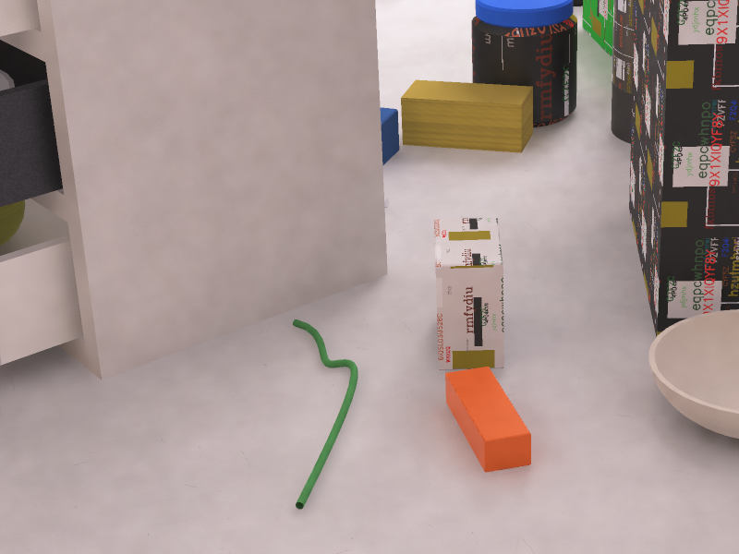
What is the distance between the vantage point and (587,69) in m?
1.380

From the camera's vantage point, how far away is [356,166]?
3.247 ft

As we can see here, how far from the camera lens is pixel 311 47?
3.082ft

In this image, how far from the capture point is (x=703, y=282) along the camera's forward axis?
0.919m

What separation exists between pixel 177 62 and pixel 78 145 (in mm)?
73

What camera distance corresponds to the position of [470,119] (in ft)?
3.984

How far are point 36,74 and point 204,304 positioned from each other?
0.179 meters

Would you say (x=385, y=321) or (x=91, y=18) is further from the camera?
(x=385, y=321)

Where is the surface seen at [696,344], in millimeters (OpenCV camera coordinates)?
(181, 38, 892)

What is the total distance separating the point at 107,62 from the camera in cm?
86.1

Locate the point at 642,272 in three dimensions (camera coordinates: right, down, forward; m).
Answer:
(0.173, -0.003, 1.020)

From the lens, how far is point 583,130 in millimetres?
1250

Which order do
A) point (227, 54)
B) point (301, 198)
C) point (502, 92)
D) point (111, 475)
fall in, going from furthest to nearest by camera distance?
point (502, 92), point (301, 198), point (227, 54), point (111, 475)

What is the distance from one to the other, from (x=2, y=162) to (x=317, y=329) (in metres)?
0.216

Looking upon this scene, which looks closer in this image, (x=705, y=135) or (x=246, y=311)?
(x=705, y=135)

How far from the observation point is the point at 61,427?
0.881 meters

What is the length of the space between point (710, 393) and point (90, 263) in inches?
13.72
